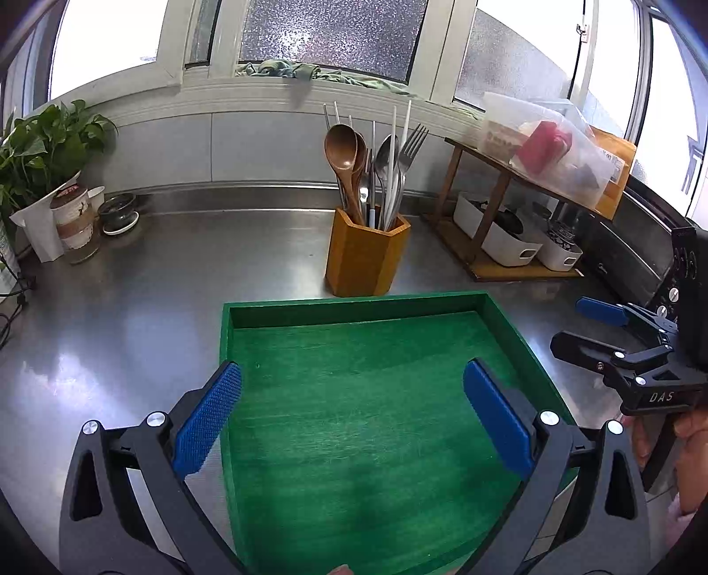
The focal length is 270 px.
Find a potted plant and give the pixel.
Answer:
(40,151)

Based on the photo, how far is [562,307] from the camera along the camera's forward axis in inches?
17.07

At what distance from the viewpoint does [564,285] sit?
0.51 m

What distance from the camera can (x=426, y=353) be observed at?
11.09 inches

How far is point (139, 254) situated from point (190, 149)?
20.9 cm

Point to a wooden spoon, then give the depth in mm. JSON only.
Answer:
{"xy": [342, 153], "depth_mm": 281}

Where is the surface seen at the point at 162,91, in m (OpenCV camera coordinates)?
(-0.329, -0.333, 0.288)

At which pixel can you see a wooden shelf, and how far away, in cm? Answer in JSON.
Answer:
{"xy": [500, 164], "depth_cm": 35.9}

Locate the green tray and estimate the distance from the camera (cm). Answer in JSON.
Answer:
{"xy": [354, 310], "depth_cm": 28.5}

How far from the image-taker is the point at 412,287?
0.39 meters

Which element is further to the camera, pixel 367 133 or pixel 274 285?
pixel 367 133

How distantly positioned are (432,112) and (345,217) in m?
0.35

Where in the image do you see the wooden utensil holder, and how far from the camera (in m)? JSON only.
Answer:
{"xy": [365, 254], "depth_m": 0.298}

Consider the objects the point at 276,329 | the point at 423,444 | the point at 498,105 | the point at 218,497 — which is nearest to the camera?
the point at 218,497

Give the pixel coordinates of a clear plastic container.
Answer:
[553,151]

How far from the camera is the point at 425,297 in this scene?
0.998ft

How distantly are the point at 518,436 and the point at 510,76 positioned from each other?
2.479 feet

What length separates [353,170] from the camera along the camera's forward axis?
0.29m

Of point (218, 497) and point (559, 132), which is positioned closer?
point (218, 497)

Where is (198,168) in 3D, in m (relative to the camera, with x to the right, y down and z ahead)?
(-0.289, -0.217, 0.412)

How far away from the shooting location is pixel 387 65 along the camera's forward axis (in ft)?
1.32

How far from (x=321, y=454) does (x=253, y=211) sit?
434 mm

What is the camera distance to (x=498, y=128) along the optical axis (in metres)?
0.40
